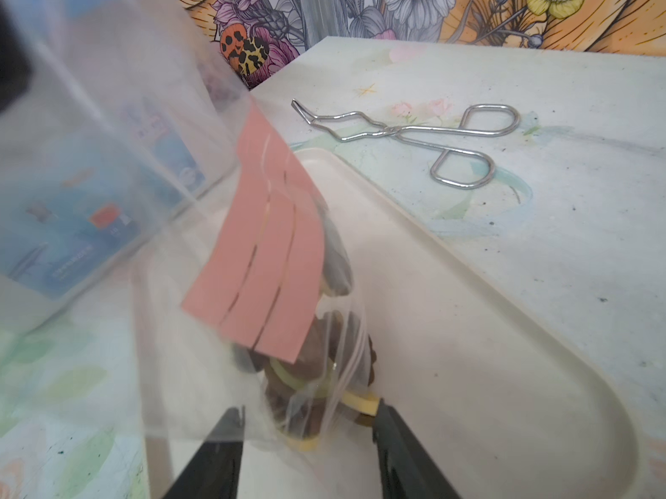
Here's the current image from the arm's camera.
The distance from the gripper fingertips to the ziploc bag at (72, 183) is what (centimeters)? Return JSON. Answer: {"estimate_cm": 25.4}
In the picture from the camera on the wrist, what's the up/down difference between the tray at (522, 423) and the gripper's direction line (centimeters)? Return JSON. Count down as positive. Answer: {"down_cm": 3.7}
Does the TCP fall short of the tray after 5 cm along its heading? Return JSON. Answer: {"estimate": false}
